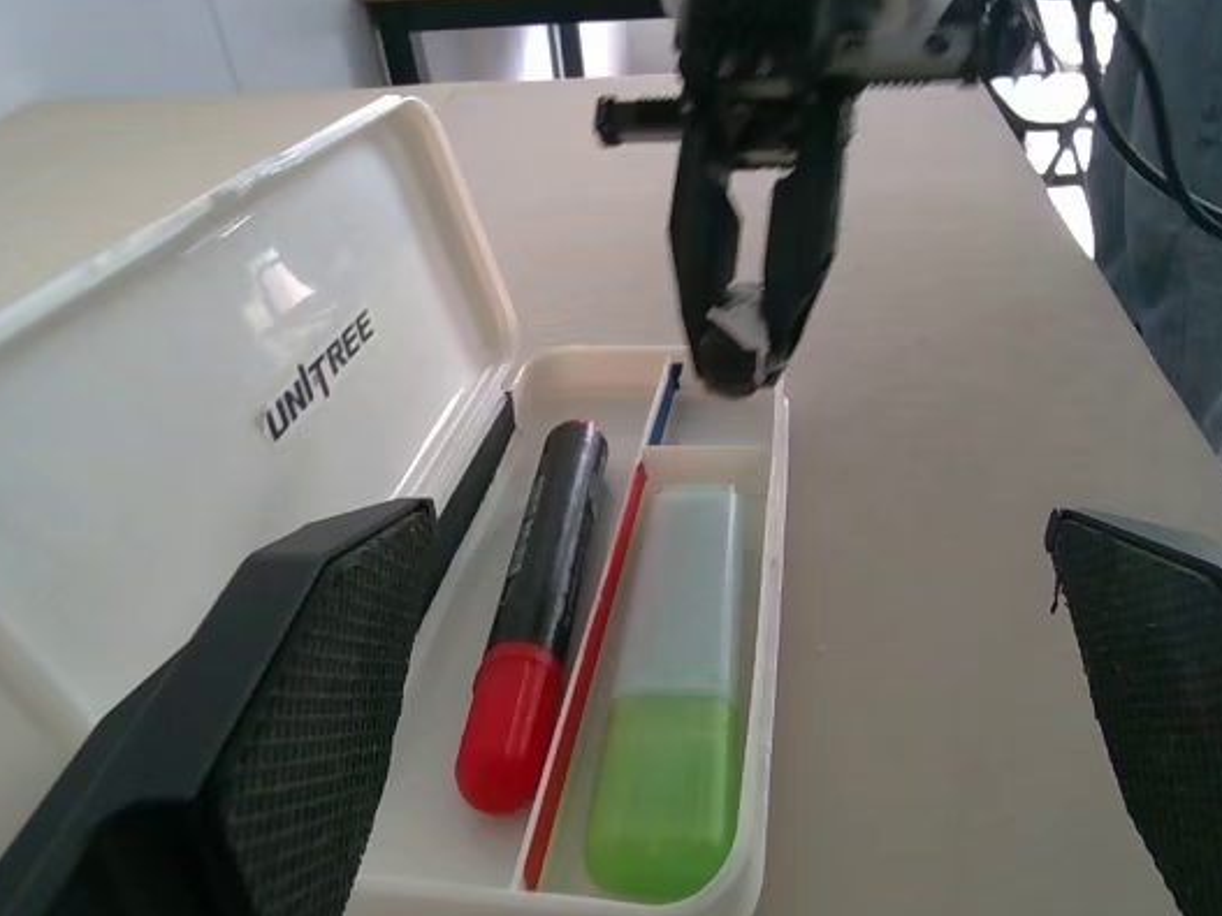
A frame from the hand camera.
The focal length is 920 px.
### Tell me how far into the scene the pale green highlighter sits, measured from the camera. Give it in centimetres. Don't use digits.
eighteen centimetres

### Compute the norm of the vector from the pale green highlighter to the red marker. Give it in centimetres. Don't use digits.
four centimetres

